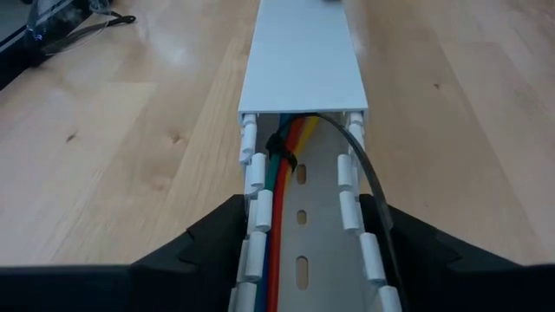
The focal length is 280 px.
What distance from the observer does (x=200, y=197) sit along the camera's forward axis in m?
0.144

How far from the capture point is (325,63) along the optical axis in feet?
0.423

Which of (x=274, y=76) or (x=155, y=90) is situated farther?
(x=155, y=90)

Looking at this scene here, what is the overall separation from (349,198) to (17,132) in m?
0.222

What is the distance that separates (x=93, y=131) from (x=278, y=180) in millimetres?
139

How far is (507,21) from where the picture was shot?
23.9 cm

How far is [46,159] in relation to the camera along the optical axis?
0.553 ft

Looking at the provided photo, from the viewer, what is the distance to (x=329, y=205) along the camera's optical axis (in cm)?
13.2

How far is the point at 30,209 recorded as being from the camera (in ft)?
0.481

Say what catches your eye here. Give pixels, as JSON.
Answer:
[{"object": "cables", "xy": [279, 226]}, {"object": "ziptie", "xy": [275, 143]}]

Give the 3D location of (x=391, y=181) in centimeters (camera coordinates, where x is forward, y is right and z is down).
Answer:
(14.3, 5.7, 1.2)

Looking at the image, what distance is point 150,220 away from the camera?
0.137 meters

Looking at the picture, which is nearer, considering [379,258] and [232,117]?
[379,258]

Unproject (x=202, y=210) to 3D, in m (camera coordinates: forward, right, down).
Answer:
(0.138, -0.038, 0.025)

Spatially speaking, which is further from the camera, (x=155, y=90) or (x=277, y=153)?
(x=155, y=90)

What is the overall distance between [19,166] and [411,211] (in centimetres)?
22.1

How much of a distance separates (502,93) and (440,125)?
2.22 inches

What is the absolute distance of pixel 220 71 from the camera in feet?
0.708
